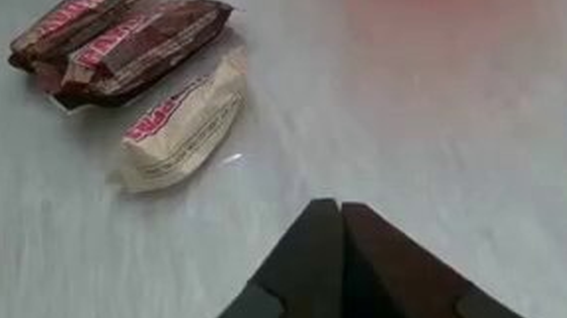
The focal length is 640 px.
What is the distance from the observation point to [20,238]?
25.3cm

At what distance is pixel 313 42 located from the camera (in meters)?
0.301

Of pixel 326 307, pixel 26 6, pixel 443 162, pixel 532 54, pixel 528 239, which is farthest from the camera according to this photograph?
pixel 26 6

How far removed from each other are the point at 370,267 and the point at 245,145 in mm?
187

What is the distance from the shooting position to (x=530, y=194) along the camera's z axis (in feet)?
0.750

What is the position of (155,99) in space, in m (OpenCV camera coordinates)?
(-0.058, -0.027, 0.292)

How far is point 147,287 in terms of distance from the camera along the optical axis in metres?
0.230

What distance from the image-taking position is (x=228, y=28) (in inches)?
12.52

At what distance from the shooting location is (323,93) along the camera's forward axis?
0.913 feet

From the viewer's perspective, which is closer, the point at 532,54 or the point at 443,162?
the point at 443,162

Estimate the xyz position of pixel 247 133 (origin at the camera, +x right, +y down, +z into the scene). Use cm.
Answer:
(-1.5, -1.1, 27.0)

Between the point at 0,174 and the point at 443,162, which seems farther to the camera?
the point at 0,174

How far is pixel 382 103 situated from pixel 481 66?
4.6 centimetres

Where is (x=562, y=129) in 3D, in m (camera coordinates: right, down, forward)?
(0.106, -0.011, 0.245)

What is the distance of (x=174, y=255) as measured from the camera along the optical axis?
236 mm

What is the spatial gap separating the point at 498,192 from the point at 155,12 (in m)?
0.170

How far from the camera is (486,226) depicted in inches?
8.78

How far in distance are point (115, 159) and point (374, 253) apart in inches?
8.08

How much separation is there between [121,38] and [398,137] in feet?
0.422

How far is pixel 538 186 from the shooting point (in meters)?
0.230

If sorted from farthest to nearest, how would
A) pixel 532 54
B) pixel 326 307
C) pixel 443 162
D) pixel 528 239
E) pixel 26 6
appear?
pixel 26 6 > pixel 532 54 > pixel 443 162 > pixel 528 239 > pixel 326 307

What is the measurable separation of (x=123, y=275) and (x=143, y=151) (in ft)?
0.154

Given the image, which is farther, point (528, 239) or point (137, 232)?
point (137, 232)
